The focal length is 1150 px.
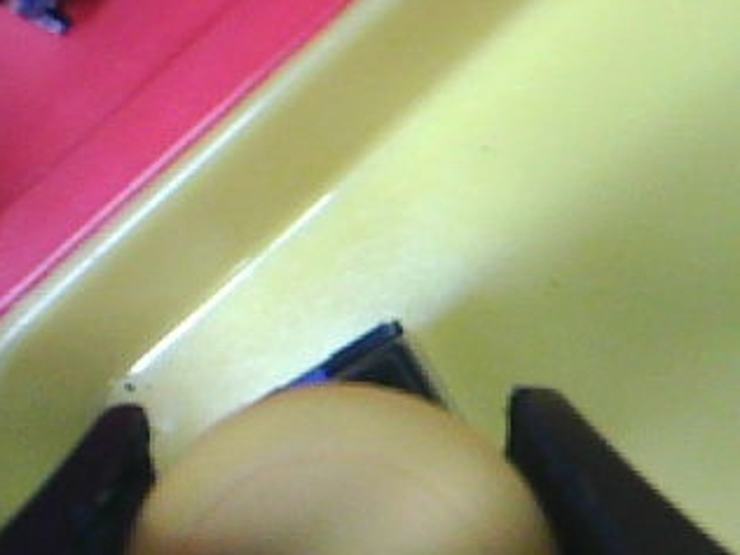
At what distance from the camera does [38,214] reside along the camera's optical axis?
7.72 inches

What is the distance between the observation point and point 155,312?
0.701 ft

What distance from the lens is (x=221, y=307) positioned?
0.719 ft

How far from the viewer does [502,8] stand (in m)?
0.208

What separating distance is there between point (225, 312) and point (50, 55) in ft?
0.209

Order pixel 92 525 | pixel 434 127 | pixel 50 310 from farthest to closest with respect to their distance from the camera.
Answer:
1. pixel 434 127
2. pixel 50 310
3. pixel 92 525

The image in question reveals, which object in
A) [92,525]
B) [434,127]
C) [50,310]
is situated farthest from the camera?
[434,127]

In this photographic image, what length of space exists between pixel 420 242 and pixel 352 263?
0.044ft

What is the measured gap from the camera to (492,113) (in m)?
0.213

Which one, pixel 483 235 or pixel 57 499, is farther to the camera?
pixel 483 235

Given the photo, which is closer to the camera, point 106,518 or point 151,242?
point 106,518

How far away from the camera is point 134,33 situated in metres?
0.224

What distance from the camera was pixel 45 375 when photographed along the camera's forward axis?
0.202m

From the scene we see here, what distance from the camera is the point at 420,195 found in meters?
0.214

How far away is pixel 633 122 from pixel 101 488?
141 mm

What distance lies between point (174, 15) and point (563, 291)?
0.092 meters

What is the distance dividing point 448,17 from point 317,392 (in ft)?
0.389

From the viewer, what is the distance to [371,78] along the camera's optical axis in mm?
201

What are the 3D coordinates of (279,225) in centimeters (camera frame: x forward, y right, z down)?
(21.6, -1.7, -1.0)

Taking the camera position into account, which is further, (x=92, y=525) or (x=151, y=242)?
(x=151, y=242)

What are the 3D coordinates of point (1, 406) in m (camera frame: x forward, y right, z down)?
(0.198, -0.063, 0.022)

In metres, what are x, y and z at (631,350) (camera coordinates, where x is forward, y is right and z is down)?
(0.207, 0.046, 0.012)

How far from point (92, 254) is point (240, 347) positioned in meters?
0.038
